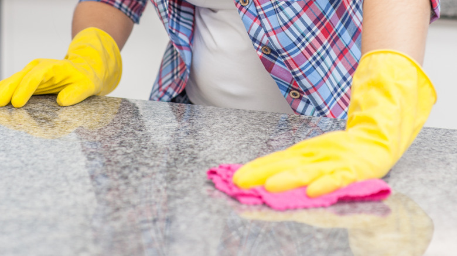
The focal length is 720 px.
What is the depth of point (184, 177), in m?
0.832
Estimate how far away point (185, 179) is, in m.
0.825
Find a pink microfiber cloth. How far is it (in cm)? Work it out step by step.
Location: (294, 194)
Opposite edges: (215, 187), (388, 196)
Span in pixels = √((388 − 215)² + (196 − 187)²) = 173 px
Real span ≈ 18.6 cm
Depth = focal length × real span / span in pixels = 720 × 18.6 / 173 = 77.4 cm
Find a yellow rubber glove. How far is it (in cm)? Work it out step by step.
Location: (363, 135)
Opposite edges: (240, 186), (426, 78)
Span in pixels = √((426 − 240)² + (186 − 78)²) = 215 px
Real span ≈ 25.9 cm
Depth = focal length × real span / span in pixels = 720 × 25.9 / 215 = 86.7 cm
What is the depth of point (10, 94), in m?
1.158
